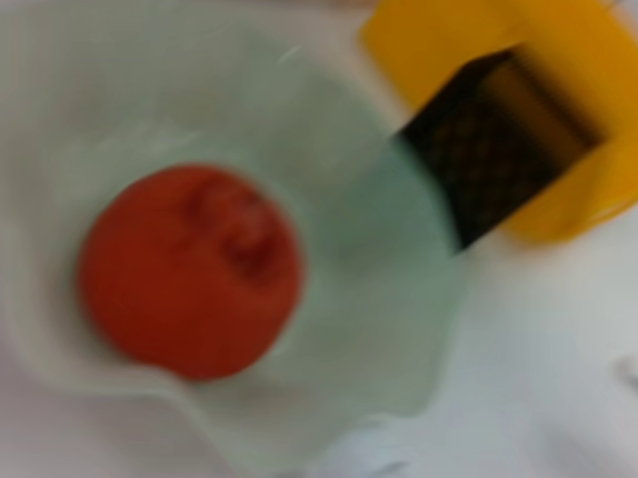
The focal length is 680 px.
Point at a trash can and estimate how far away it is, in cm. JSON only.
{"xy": [578, 45], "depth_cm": 51.9}
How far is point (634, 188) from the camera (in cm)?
51.1
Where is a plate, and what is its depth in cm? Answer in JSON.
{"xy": [367, 222], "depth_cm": 34.9}
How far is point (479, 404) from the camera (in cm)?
37.5
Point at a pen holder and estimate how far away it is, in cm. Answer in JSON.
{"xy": [495, 156], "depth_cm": 35.5}
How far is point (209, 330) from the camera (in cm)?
24.7
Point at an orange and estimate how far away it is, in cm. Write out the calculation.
Location: (189, 267)
Opposite edges: (101, 214), (280, 328)
Size in pixels = √((280 − 101)² + (328 − 214)²) = 212 px
Real size ≈ 8.2 cm
Distance = focal length × real size ÷ size in pixels = 680 × 8.2 ÷ 212 = 26.3 cm
